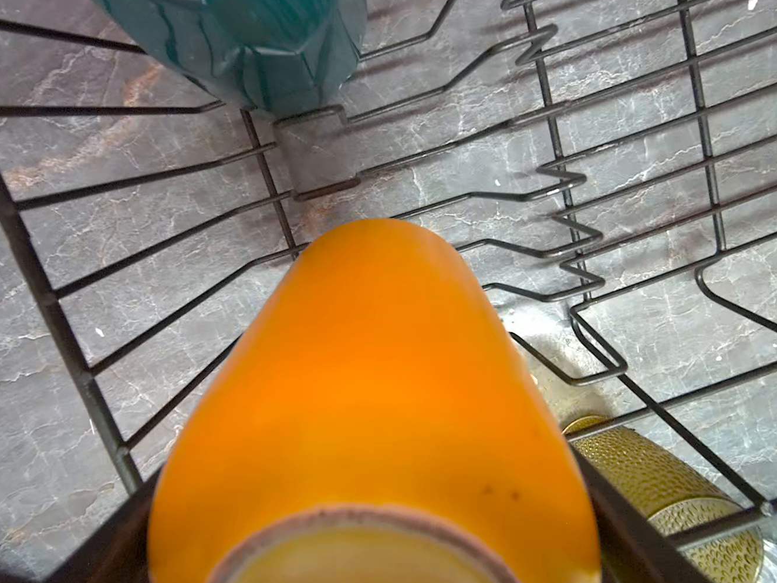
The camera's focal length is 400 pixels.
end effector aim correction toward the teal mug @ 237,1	Left 3.0 cm / up 9.3 cm
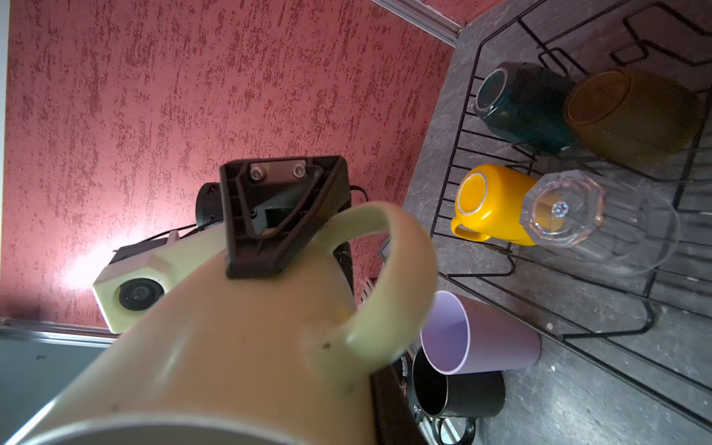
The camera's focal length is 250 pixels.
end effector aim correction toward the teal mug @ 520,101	Right 18.4 cm / up 7.2 cm
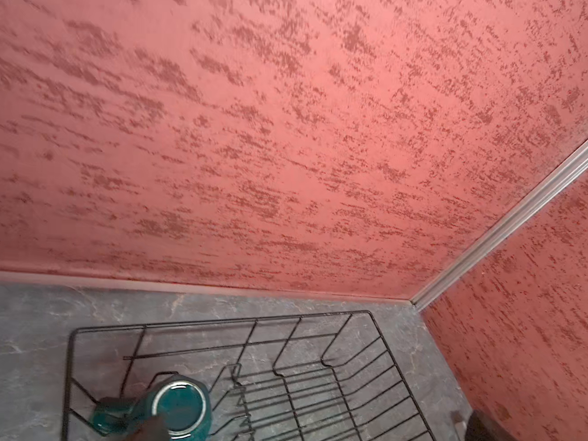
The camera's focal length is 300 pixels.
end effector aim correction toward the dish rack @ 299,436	Left 2.7 cm / down 36.3 cm
